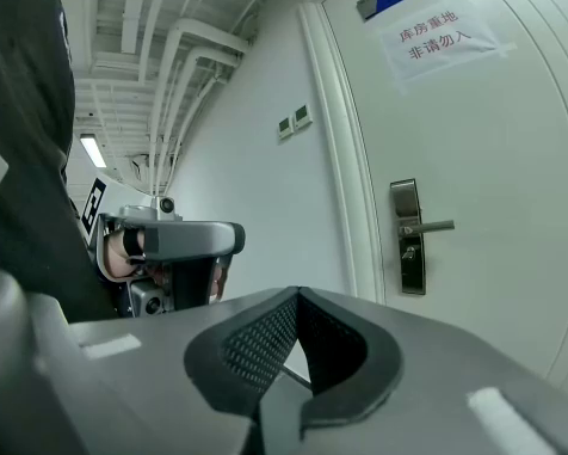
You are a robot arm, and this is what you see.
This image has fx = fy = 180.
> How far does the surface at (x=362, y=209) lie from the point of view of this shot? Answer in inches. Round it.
21 inches
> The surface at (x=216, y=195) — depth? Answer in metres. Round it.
1.48 metres
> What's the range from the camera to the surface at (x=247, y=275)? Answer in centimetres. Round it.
124 centimetres
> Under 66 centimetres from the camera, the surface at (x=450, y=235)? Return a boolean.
true
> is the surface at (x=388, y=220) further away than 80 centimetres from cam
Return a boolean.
false
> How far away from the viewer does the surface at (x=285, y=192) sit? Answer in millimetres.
804 millimetres
